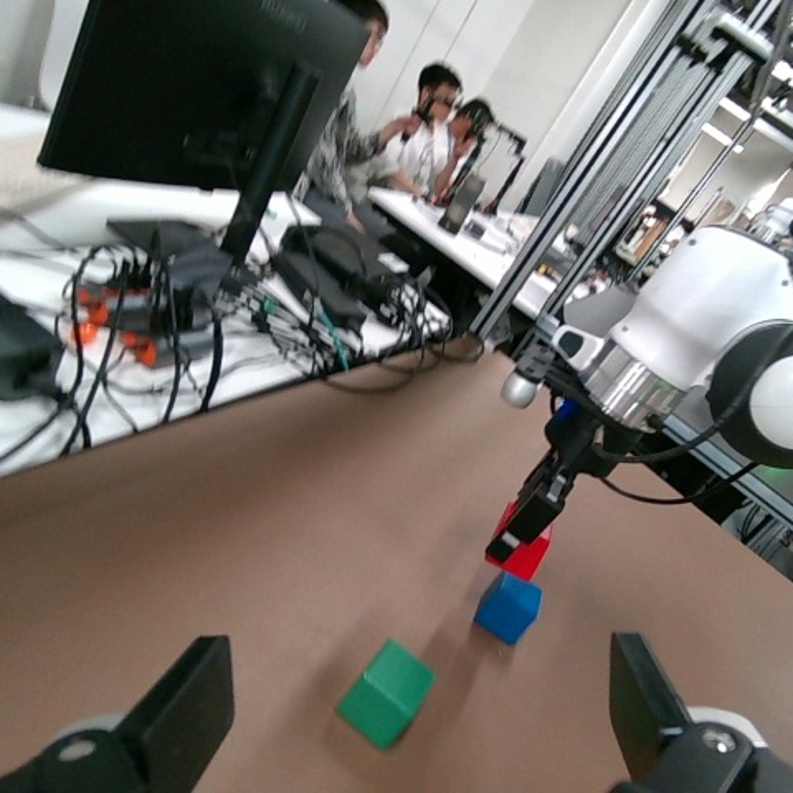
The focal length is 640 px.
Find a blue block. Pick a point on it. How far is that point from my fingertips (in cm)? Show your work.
Where the fingertips would meet: pixel (422, 645), depth ≈ 16.4 cm
Blue block: pixel (511, 603), depth ≈ 62.9 cm
Forward = object depth - fingertip depth = 62.9 - 16.4 = 46.5 cm
Right of the fingertips ≈ 5.8 cm
Down from the fingertips ≈ 13.5 cm
Total distance = sqrt(forward^2 + right^2 + down^2) = sqrt(46.5^2 + 5.8^2 + 13.5^2) = 48.8 cm
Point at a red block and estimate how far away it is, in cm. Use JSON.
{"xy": [526, 560], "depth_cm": 63.5}
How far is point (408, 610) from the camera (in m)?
0.621
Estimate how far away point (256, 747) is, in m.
0.431
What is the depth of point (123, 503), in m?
0.535
